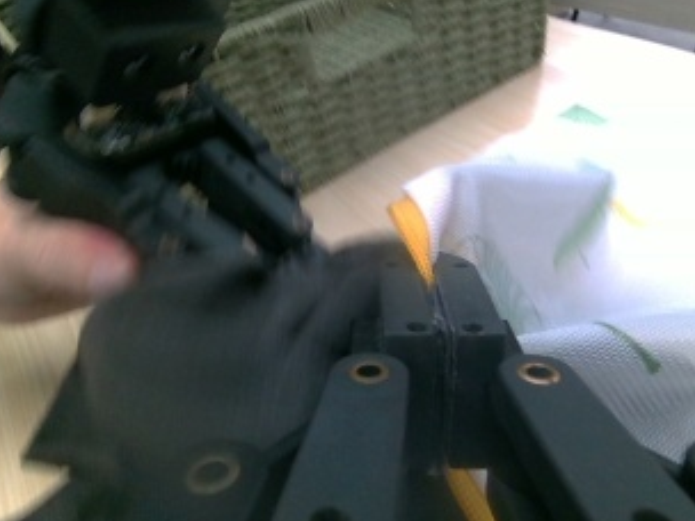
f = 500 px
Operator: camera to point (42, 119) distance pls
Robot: 0.155 metres.
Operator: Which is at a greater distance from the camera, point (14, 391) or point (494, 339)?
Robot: Point (14, 391).
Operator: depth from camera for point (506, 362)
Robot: 0.072 metres.
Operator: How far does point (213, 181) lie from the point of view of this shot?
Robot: 0.180 metres.
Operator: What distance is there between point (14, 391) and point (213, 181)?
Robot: 0.195 metres.
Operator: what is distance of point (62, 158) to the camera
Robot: 0.151 metres.
